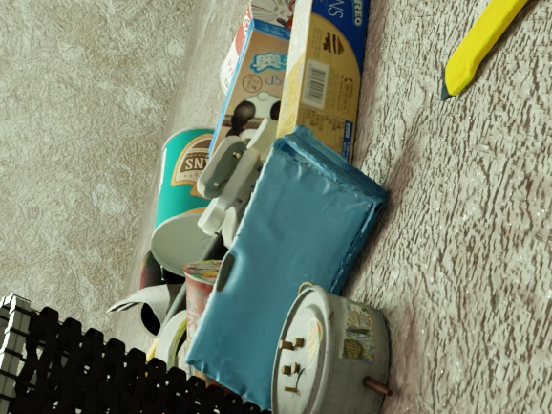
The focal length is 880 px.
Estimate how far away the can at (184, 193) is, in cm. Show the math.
Edge pixels: (183, 130), (180, 277)
Physical span ≈ 16.5 cm
Apparent span = √((183 − 180)² + (277 − 130)²) = 147 px
Depth = focal length × physical span / apparent span = 880 × 16.5 / 147 = 98.8 cm
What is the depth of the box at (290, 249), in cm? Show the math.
Edge pixels: (338, 154), (223, 386)
Physical span ≈ 19.7 cm
Apparent span = √((338 − 223)² + (386 − 154)²) = 259 px
Depth = focal length × physical span / apparent span = 880 × 19.7 / 259 = 66.9 cm
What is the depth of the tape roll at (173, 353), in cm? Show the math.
Edge pixels: (182, 310), (203, 388)
Physical span ≈ 7.7 cm
Apparent span = √((203 − 182)² + (388 − 310)²) = 81 px
Depth = focal length × physical span / apparent span = 880 × 7.7 / 81 = 83.7 cm
